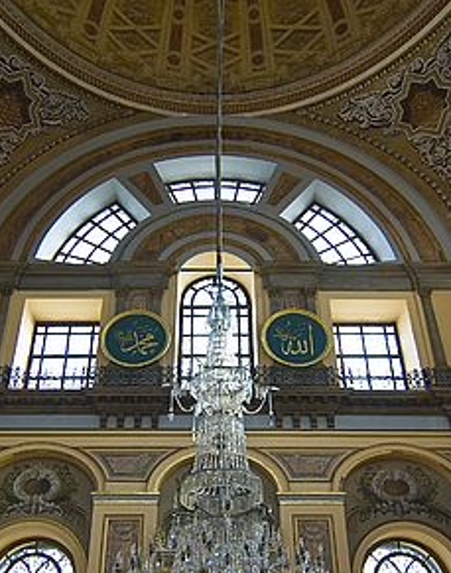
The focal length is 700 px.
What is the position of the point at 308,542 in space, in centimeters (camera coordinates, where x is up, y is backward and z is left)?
(-319, -834, -103)

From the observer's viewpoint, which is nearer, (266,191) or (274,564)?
(274,564)

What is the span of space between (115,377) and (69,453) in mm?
1287

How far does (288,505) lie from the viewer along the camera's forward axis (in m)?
8.66

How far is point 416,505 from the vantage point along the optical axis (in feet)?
28.8

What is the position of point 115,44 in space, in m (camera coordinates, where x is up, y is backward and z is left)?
(4.20, -12.99, 1.91)

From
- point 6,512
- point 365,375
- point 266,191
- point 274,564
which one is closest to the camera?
point 274,564

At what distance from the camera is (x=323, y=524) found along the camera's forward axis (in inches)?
335

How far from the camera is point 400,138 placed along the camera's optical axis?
40.5 feet

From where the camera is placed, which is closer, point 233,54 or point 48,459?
point 48,459

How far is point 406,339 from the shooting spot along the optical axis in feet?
35.8

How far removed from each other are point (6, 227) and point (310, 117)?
560 centimetres

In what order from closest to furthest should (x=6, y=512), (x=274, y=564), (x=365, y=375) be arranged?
(x=274, y=564)
(x=6, y=512)
(x=365, y=375)

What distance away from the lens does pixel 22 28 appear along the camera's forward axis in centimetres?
1212

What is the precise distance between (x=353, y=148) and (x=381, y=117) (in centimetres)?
70

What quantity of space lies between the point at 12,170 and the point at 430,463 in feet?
27.4

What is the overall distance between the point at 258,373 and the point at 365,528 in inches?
104

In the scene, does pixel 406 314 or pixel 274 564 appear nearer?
pixel 274 564

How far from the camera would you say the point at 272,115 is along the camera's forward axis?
12960 mm

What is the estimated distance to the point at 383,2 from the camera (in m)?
12.4

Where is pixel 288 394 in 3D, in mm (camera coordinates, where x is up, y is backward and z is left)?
(-1531, -9654, -889)

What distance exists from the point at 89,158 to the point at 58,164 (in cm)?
55

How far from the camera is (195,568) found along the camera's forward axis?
5.13 m
